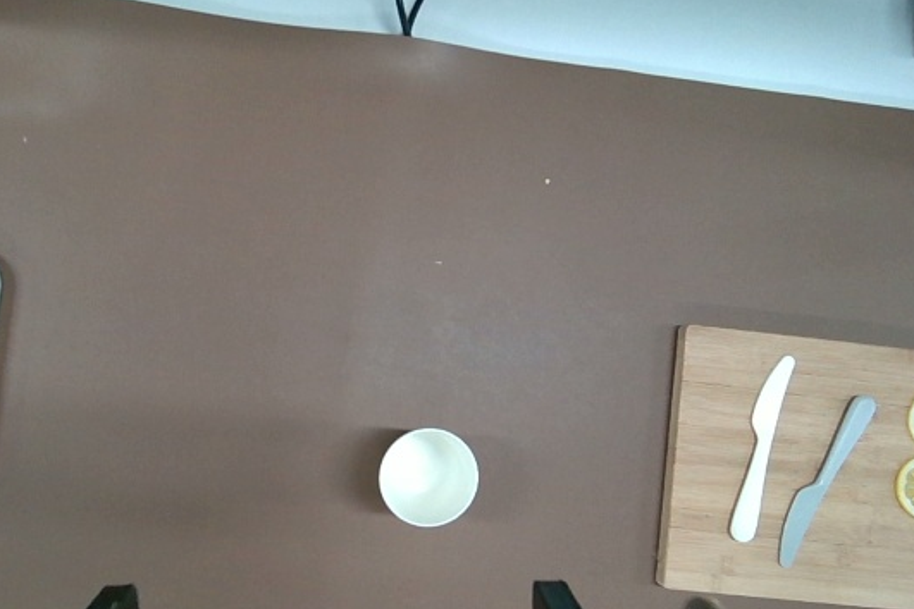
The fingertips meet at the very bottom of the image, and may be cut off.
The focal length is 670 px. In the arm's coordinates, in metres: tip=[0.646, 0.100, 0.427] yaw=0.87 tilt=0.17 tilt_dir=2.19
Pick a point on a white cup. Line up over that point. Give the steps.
White cup: at (431, 468)
Where the gripper would land: (342, 443)
Error right in the picture ≈ 0.078 m
Error up in the picture ≈ -0.023 m
Picture right, in the arm's axes = (cos(yaw), sin(yaw)) = (cos(0.87), sin(0.87)) = (0.645, 0.764)
Picture up, in the arm's axes = (-sin(yaw), cos(yaw)) = (-0.764, 0.645)
Move = error right × picture right + error up × picture up = 0.078 × (0.645, 0.764) + (-0.023) × (-0.764, 0.645) = (0.068, 0.045) m
Goal = tip + move = (0.646, 0.100) + (0.068, 0.045) = (0.714, 0.145) m
Distance to move = √(0.068² + 0.045²) = 0.082 m
Already lined up (within 0.02 m)? 0.082 ≥ 0.02, so no
